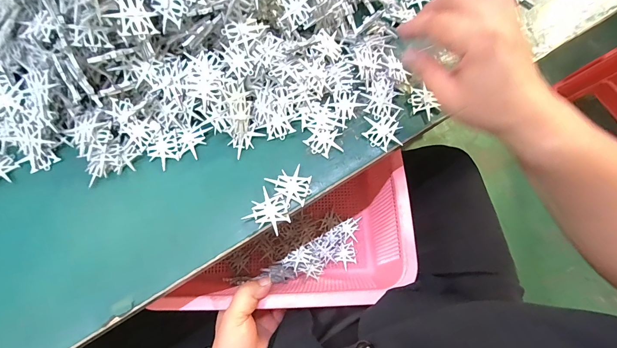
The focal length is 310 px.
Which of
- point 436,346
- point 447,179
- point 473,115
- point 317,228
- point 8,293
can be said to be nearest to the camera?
point 436,346

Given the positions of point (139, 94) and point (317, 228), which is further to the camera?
point (317, 228)

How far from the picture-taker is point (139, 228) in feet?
0.88

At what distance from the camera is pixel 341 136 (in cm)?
28.9

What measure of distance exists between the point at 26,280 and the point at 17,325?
34 mm

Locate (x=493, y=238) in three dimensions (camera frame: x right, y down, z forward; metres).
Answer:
(0.273, 0.095, 0.453)

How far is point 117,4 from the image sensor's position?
223 mm

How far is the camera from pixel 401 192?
0.34 metres

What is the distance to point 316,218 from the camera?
40.2cm

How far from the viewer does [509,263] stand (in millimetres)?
429

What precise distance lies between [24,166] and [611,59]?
4.326ft

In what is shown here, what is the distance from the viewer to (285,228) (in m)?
0.40

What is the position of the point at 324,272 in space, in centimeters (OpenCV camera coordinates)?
(1.9, 12.0, 37.2)

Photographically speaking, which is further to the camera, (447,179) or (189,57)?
(447,179)

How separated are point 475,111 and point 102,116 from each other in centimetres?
31.1

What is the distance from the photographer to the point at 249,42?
261mm

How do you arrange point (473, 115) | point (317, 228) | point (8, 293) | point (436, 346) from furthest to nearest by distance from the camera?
point (317, 228) → point (8, 293) → point (473, 115) → point (436, 346)

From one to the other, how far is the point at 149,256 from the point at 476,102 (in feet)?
0.94

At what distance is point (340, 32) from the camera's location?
1.007ft

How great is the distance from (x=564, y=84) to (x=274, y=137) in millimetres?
1193

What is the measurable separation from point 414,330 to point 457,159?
367 mm

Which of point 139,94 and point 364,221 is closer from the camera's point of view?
point 139,94

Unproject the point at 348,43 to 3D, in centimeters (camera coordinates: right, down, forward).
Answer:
(4.0, -13.1, 30.8)
